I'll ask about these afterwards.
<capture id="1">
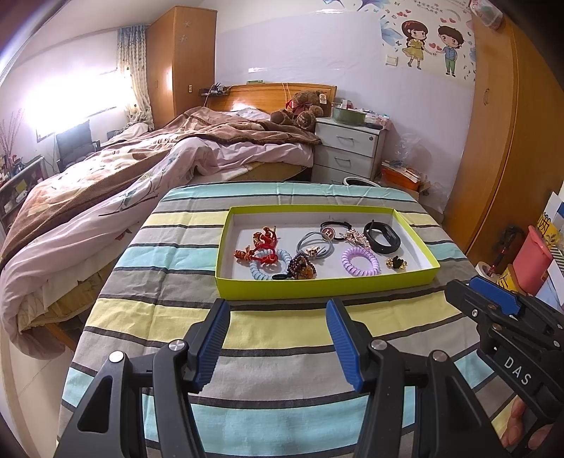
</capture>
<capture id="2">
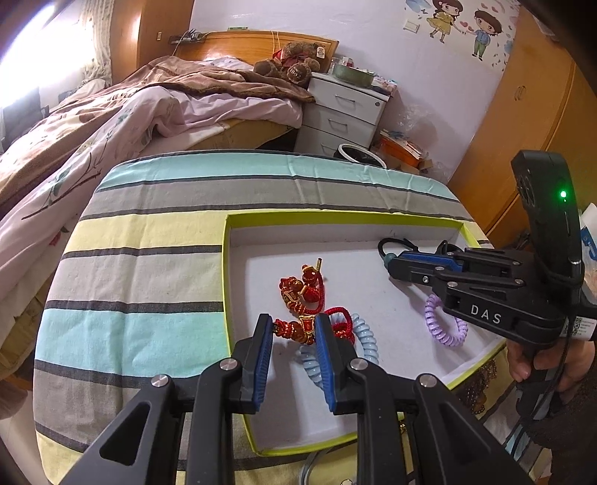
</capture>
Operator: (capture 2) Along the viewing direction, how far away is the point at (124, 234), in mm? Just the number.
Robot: 162
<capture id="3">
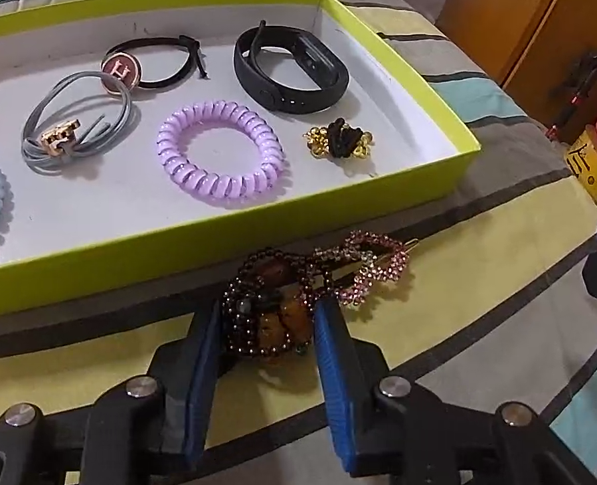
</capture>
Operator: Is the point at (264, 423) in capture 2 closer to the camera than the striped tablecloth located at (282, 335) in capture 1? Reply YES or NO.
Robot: YES
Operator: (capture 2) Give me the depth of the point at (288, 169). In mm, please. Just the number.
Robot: 268
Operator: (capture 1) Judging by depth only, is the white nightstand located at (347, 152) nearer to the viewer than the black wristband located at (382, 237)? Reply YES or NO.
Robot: NO
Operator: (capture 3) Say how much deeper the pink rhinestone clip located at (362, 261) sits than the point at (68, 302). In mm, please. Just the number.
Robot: 32
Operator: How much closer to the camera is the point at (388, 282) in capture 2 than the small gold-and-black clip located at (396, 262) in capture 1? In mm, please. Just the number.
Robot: 75
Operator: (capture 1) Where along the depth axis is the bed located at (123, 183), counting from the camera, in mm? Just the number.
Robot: 638
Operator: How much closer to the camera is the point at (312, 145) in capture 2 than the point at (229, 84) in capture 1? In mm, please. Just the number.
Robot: 720
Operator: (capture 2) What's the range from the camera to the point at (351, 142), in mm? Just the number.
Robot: 1052
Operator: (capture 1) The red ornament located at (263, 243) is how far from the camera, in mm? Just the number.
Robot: 293
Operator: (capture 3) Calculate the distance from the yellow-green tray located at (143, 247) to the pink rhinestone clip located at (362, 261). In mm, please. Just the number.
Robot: 79
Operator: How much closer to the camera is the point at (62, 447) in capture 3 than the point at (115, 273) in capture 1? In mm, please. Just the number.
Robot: 176
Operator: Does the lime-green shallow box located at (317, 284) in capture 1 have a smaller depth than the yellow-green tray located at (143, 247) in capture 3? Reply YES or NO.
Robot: NO
